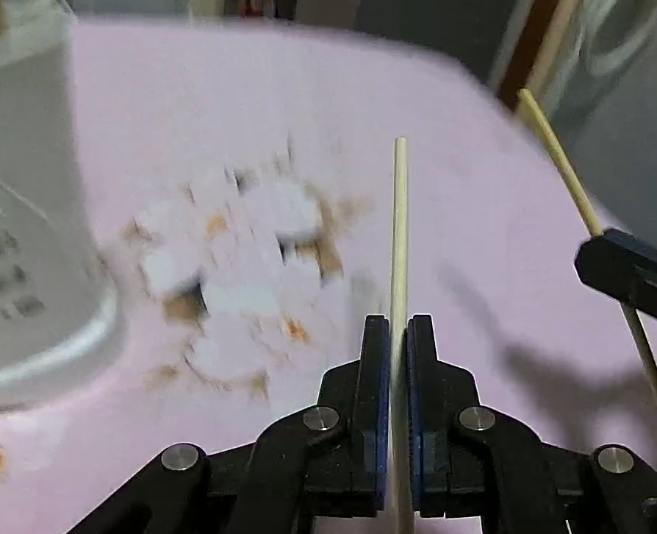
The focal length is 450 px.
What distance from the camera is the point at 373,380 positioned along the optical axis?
0.096 metres

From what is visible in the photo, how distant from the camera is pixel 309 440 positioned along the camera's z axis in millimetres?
79

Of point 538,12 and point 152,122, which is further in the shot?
point 538,12

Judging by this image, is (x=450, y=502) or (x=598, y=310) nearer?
(x=450, y=502)

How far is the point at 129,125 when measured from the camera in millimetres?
276

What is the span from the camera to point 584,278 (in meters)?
0.136

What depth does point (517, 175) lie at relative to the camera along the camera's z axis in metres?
0.319

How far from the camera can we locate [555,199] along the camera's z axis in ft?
1.006

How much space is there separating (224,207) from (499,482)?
8.14 inches

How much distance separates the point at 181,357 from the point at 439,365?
117mm

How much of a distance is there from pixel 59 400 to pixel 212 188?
14.4 centimetres

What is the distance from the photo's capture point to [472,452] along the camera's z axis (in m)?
0.076

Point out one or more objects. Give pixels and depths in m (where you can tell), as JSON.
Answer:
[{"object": "pink flowered tablecloth", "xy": [214, 116], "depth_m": 0.298}, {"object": "chopstick", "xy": [399, 226]}]

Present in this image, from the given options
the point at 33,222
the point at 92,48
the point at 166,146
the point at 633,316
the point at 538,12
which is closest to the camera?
the point at 33,222

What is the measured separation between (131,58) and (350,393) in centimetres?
36.3

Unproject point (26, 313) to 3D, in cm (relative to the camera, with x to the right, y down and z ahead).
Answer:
(-10.5, 1.9, 13.1)

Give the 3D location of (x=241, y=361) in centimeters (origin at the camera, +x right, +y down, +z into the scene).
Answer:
(-3.6, 3.9, 18.0)

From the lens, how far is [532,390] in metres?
0.192
